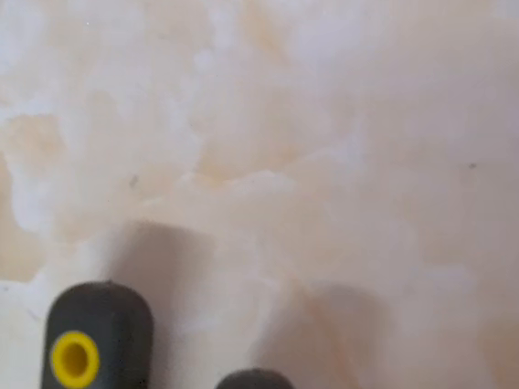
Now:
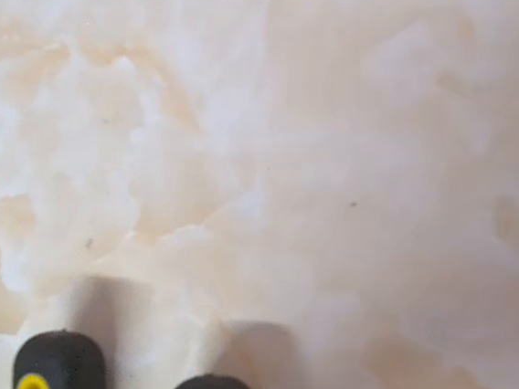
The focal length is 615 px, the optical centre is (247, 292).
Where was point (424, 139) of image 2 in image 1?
out of view
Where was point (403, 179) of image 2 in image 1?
out of view
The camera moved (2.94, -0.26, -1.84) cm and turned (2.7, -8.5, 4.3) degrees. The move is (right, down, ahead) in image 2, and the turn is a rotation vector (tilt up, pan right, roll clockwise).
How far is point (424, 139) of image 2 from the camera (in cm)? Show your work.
Same point in image 1: out of view, so can't triangulate
Estimated depth ~ 10.6 cm
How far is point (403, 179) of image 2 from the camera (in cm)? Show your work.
Same point in image 1: out of view, so can't triangulate
Estimated depth ~ 10.7 cm
